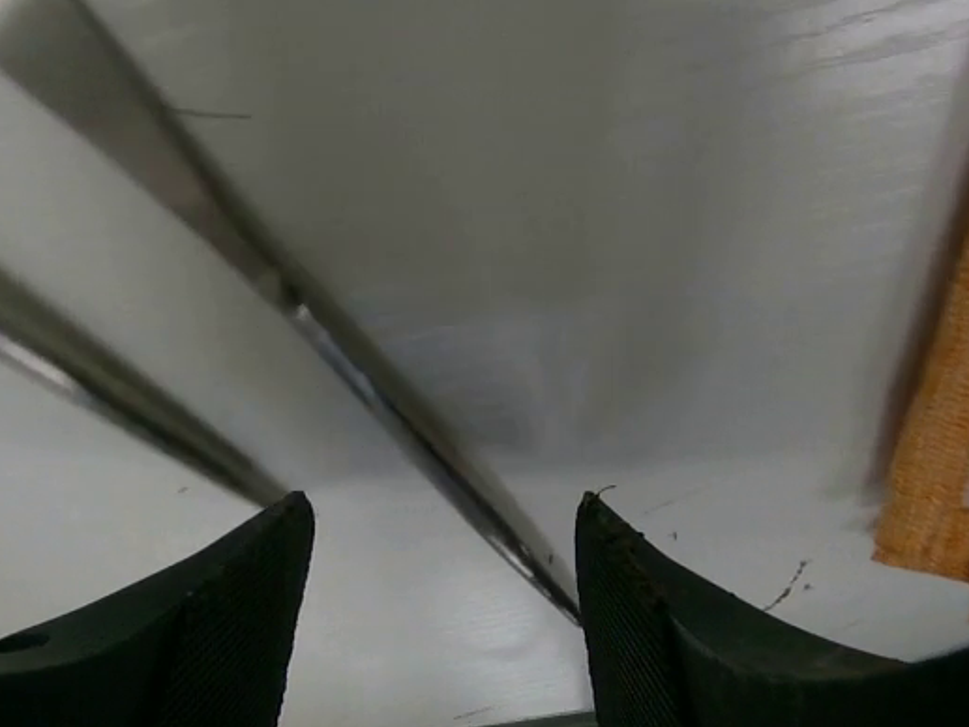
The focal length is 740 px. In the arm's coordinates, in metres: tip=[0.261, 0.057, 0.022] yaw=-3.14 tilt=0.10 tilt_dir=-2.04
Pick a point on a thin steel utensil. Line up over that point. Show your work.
Thin steel utensil: pixel (21, 14)
Spot straight below the gripper: (438, 468)
Gap right in the image ≈ -0.048 m
Gap up in the image ≈ 0.090 m
Image right, in the arm's axes = (cos(yaw), sin(yaw)) = (cos(-3.14), sin(-3.14)) = (-1.000, -0.002)
Image up, in the arm's axes = (-sin(yaw), cos(yaw)) = (0.002, -1.000)
Move = gap right * image right + gap up * image up = -0.048 * (-1.000, -0.002) + 0.090 * (0.002, -1.000) = (0.048, -0.090) m
Target = tip + move = (0.261, 0.057) + (0.048, -0.090) = (0.309, -0.033) m
Length of the move = sqrt(0.048^2 + (-0.090)^2) = 0.102 m
Lined up before the move (within 0.02 m)? 0.102 >= 0.02, so no
